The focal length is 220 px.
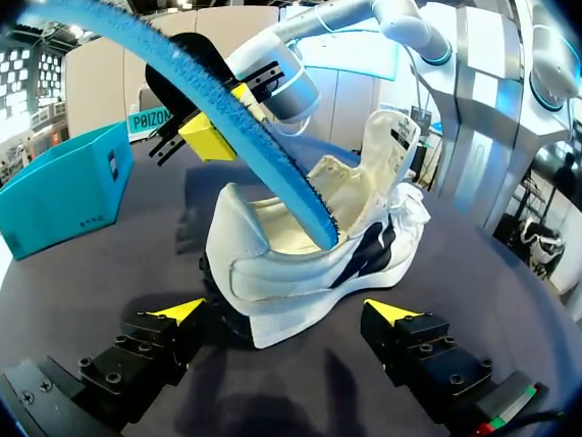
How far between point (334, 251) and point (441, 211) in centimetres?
37.9

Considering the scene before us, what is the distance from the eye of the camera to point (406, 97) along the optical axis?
2.285 m

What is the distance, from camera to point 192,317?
0.265 ft

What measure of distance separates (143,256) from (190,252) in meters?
0.067

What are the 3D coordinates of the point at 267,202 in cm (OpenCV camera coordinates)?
(-1.9, -1.3, 17.4)

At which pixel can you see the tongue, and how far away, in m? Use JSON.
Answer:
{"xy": [390, 144], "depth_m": 0.185}

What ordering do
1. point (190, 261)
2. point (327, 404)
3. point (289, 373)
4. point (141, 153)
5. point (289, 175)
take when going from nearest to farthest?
1. point (289, 175)
2. point (327, 404)
3. point (289, 373)
4. point (190, 261)
5. point (141, 153)

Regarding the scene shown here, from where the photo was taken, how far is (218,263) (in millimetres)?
124

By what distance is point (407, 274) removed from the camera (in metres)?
0.234

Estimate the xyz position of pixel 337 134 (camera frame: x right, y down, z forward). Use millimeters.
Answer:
(613, -1096, 2617)

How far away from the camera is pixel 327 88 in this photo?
86.01 inches

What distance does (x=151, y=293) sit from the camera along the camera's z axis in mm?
184

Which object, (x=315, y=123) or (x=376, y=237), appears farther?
(x=315, y=123)

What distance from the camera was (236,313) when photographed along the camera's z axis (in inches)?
5.70

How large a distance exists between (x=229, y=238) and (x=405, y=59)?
10.562 feet

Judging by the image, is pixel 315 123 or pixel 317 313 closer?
pixel 317 313

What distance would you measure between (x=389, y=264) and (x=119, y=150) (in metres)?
0.554

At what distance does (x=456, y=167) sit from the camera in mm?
598
